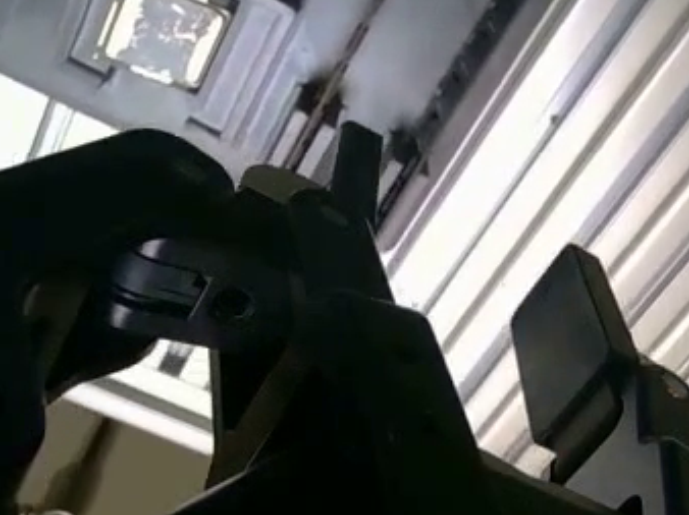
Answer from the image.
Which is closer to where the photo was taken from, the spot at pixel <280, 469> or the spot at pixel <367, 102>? The spot at pixel <280, 469>.
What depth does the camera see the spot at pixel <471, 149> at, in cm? 29.8 cm.
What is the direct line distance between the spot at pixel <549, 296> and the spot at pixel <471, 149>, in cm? 16.1 cm.
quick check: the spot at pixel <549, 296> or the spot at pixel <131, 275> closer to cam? The spot at pixel <131, 275>.
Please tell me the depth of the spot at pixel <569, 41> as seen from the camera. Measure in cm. 27.4 cm.
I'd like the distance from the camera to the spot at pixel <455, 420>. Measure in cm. 8.3 cm.
